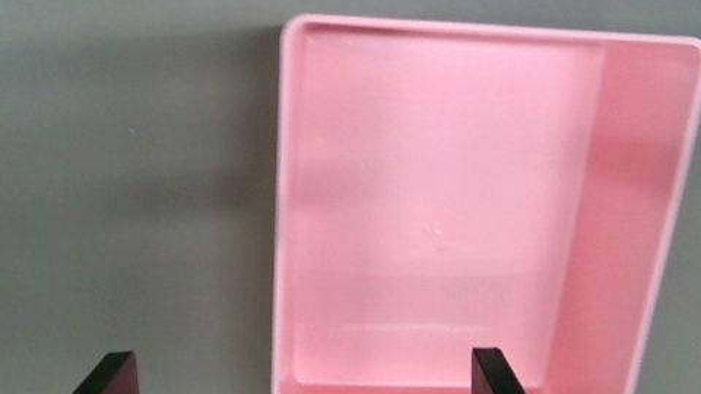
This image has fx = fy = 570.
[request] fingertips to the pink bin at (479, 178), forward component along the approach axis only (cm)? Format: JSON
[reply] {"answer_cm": 27.1}
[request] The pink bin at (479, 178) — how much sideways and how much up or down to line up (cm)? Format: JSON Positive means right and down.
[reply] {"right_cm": 11.9, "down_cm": -0.8}
